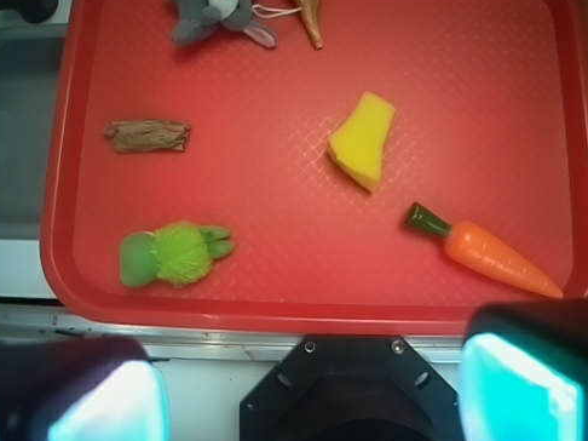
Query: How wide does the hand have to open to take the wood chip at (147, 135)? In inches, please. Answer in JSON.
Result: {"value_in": 0.9}
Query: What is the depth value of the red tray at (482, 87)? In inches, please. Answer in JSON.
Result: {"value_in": 12.1}
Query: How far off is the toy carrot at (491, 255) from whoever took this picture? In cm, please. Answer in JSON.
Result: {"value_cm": 27.6}
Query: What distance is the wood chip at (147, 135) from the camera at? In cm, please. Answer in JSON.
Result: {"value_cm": 28.7}
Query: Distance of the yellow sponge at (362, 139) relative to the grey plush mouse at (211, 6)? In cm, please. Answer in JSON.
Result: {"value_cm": 14.5}
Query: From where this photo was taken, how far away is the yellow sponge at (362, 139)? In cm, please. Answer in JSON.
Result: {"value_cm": 27.2}
